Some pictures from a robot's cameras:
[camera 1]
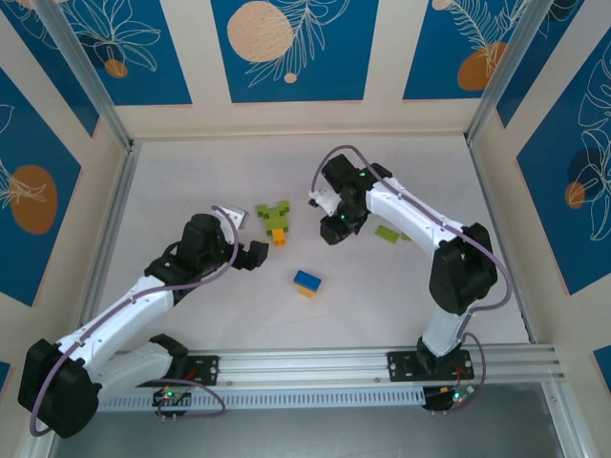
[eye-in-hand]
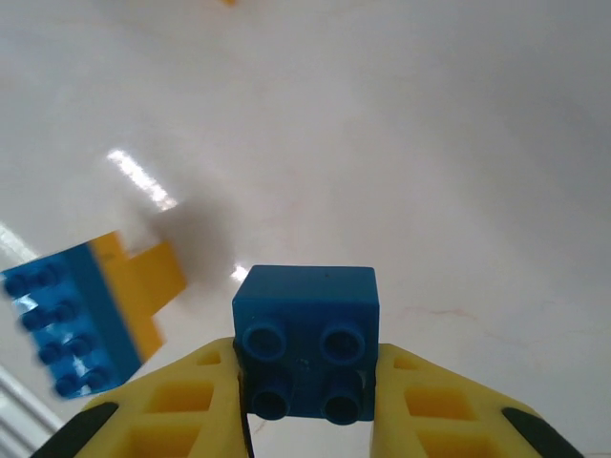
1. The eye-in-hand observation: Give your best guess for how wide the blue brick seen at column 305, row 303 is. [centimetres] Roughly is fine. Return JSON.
{"estimate_cm": 3}
